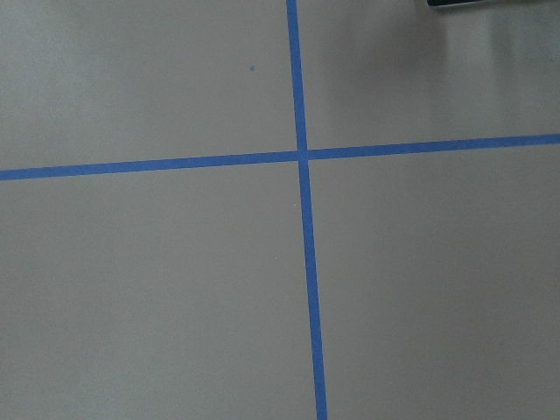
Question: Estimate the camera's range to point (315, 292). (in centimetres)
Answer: ~39.5 centimeters.

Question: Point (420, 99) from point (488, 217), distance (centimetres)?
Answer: ~13.5 centimeters.

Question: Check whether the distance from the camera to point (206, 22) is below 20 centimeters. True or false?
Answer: False.

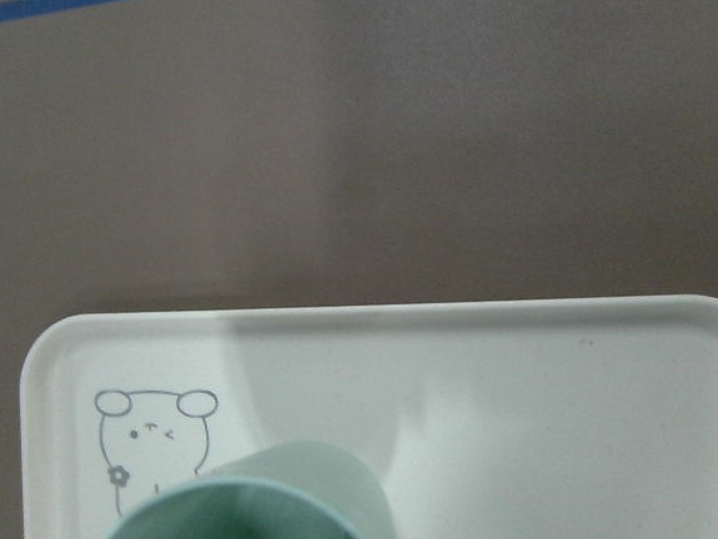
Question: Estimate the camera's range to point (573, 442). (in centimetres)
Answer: ~22.0 centimeters.

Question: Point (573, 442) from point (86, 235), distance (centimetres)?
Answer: ~22.5 centimeters.

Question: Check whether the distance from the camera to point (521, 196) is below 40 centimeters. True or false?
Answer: True.

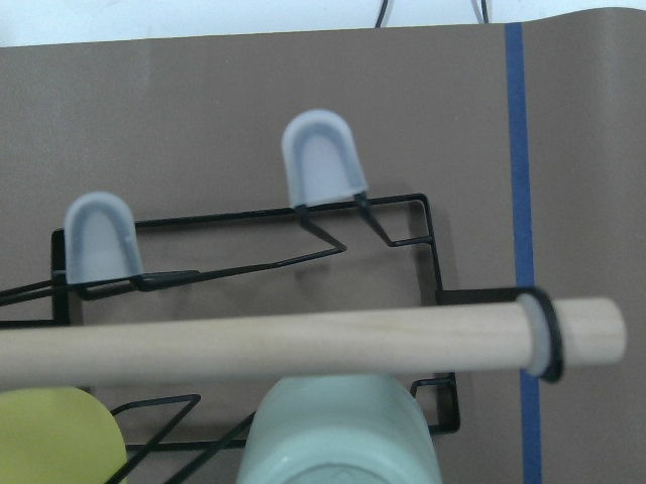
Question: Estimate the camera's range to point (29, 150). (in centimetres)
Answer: ~31.0 centimeters.

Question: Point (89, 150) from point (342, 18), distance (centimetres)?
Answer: ~19.6 centimeters.

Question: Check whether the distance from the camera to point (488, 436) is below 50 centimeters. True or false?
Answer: True.

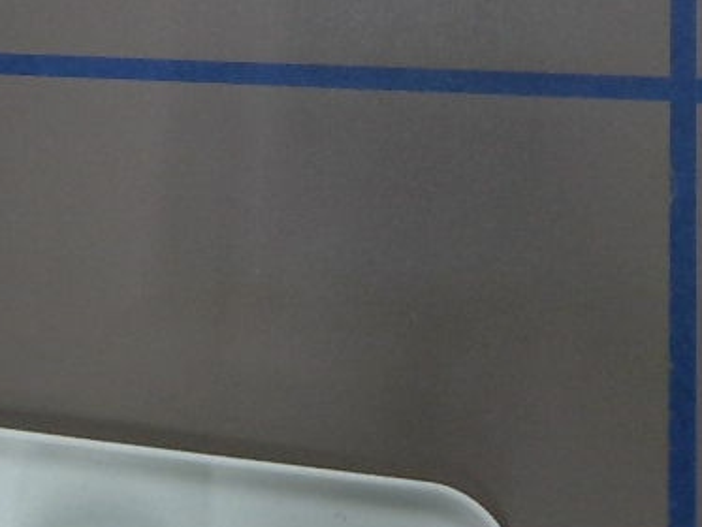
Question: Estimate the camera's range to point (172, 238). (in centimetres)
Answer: ~37.5 centimeters.

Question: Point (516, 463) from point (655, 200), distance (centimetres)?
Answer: ~12.3 centimeters.

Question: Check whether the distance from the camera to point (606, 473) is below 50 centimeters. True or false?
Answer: True.

